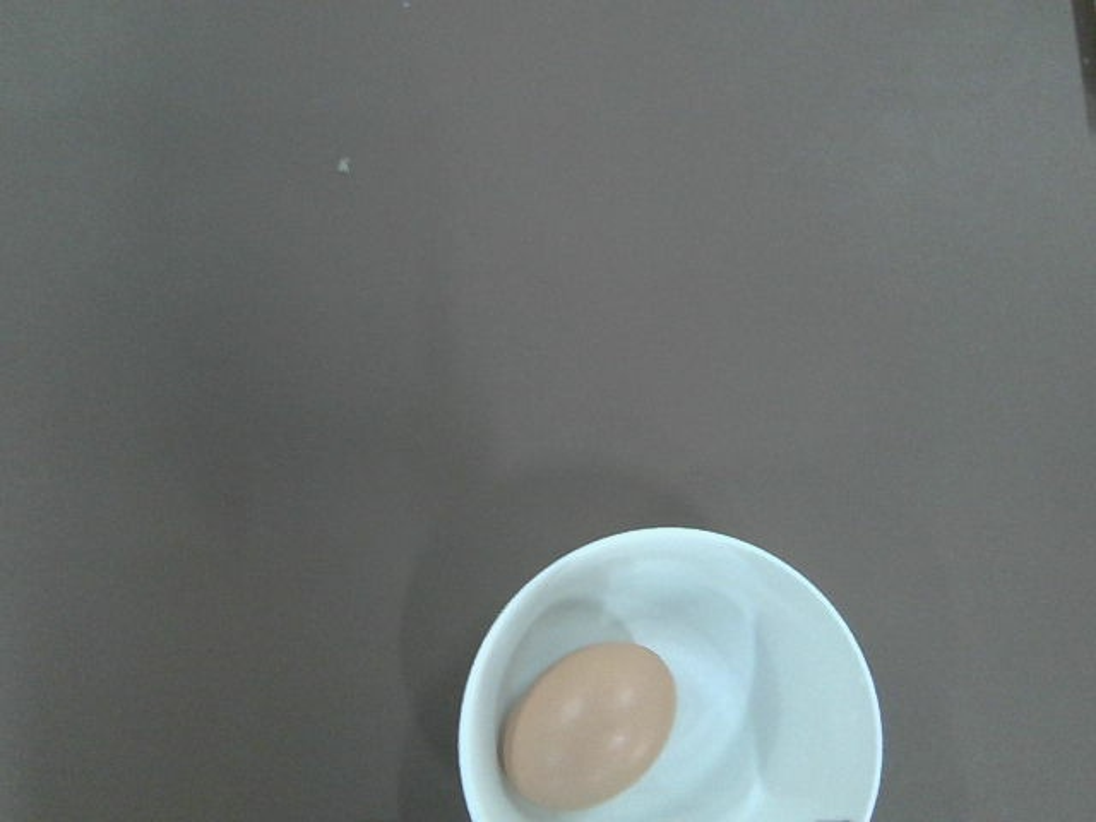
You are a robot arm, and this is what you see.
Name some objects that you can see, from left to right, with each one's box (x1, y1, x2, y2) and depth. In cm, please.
white bowl: [459, 527, 882, 822]; 21.2 cm
brown egg: [502, 642, 676, 810]; 21.0 cm

